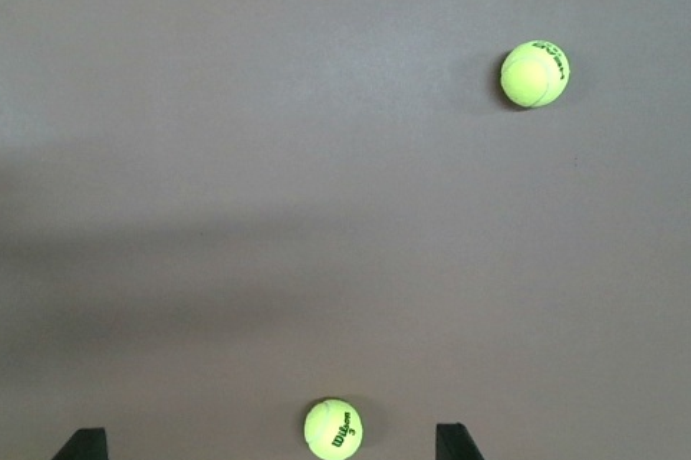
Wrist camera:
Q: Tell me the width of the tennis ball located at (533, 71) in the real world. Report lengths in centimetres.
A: 6 centimetres
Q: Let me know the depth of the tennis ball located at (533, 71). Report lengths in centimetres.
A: 55 centimetres
